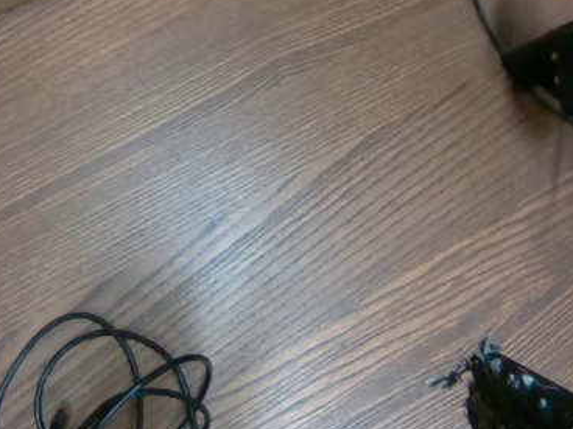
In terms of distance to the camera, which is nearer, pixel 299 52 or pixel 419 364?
pixel 419 364

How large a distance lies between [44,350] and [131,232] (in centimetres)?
11.2

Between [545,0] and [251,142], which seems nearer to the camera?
[251,142]

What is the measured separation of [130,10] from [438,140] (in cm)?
30.4

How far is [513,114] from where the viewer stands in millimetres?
490

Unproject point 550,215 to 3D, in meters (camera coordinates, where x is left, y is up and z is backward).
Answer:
(-0.233, 0.000, -0.476)

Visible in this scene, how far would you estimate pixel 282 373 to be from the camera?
40.7 centimetres

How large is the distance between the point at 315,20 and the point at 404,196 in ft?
0.60

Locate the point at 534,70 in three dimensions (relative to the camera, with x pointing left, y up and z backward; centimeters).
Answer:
(-21.9, 12.9, -46.9)

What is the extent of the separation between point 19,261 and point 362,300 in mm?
279

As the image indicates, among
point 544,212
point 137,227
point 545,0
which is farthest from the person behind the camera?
point 545,0

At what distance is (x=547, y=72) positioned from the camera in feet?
1.51

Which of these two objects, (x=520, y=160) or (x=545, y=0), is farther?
(x=545, y=0)

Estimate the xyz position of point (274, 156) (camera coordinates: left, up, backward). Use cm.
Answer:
(1.1, 5.1, -43.9)

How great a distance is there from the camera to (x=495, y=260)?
0.46 metres

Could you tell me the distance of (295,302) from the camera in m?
0.42

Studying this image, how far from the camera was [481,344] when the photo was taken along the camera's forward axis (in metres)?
0.44

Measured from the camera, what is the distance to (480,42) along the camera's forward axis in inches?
19.64

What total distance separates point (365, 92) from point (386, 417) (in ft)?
0.91

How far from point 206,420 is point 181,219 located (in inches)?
6.10

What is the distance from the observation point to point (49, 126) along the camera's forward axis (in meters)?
0.41

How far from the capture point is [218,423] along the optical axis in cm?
39.1

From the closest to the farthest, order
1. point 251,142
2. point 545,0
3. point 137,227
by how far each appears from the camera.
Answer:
1. point 137,227
2. point 251,142
3. point 545,0
